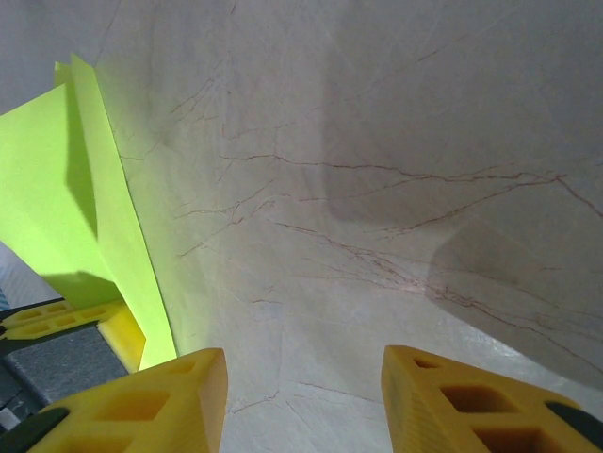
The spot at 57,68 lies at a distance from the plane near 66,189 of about 7.3 cm.
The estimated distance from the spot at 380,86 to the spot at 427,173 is 2.5 cm.
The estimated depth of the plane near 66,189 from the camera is 17.6 cm.
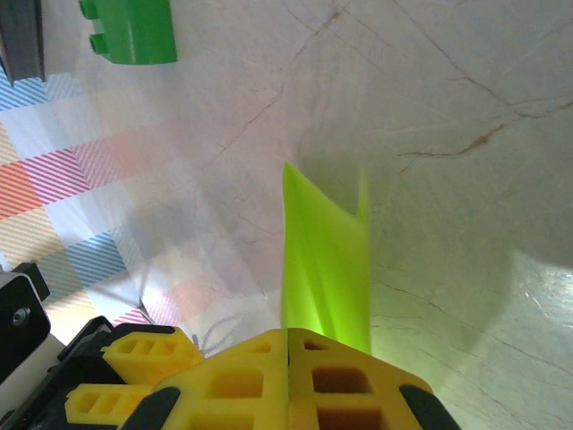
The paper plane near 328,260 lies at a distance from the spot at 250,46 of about 8.6 cm.
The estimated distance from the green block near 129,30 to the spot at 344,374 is 17.4 cm.
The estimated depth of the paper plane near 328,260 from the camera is 12.6 cm.
